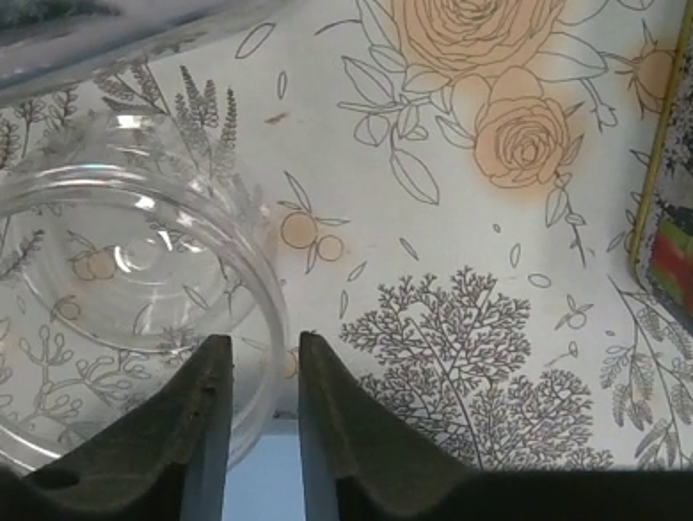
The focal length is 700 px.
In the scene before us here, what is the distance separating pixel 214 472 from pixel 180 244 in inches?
4.61

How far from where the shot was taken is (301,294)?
215 millimetres

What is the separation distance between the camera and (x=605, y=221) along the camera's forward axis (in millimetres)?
212

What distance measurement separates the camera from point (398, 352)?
0.227 metres

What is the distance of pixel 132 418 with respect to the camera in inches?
3.68

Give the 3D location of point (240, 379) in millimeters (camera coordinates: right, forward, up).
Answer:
(-35, 227, -39)

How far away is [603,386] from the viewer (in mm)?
240

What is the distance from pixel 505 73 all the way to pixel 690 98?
1.79 inches

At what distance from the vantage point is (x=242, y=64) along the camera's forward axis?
0.182 meters

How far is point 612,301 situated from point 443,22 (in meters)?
0.102

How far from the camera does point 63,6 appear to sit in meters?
0.146

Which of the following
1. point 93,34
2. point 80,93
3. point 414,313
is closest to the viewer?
point 93,34

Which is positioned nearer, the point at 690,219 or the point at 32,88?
the point at 32,88

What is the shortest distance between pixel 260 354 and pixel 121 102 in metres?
0.090

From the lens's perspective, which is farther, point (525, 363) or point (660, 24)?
point (525, 363)

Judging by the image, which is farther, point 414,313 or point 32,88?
point 414,313

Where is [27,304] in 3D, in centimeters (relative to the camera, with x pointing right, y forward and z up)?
(-10.0, 20.9, -1.4)

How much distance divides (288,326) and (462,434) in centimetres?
7.4

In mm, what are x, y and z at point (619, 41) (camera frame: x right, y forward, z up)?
(70, 188, 57)

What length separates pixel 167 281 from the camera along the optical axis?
209mm

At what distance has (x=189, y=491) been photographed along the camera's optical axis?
0.072 meters

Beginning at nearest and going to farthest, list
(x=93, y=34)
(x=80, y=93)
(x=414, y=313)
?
(x=93, y=34), (x=80, y=93), (x=414, y=313)

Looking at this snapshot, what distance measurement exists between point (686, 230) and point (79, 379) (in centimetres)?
18.4
